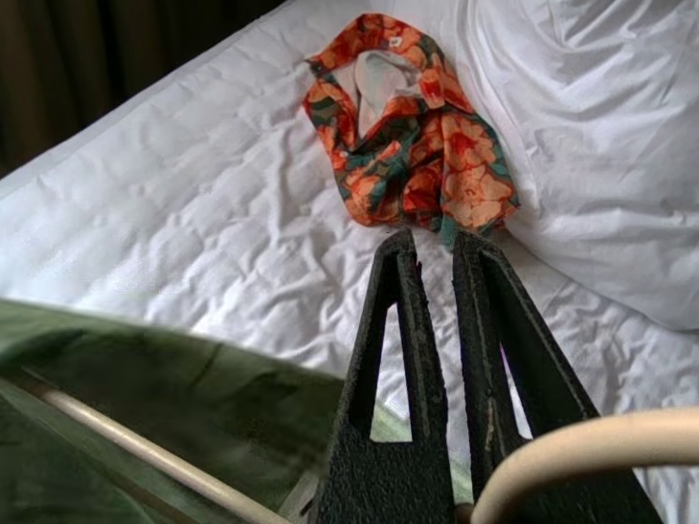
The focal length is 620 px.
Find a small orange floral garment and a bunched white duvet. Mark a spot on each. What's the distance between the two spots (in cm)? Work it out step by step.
Small orange floral garment: pixel (414, 152), depth ~ 83.8 cm
Bunched white duvet: pixel (696, 146), depth ~ 76.1 cm
Difference across the image ~ 34.8 cm
Depth difference = 83.8 - 76.1 = 7.7 cm
Straight-line distance = sqrt(difference across the image**2 + depth difference**2) = sqrt(34.8**2 + 7.7**2) = 35.6 cm
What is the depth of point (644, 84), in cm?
76.6
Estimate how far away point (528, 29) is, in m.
0.836
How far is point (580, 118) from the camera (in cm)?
81.3
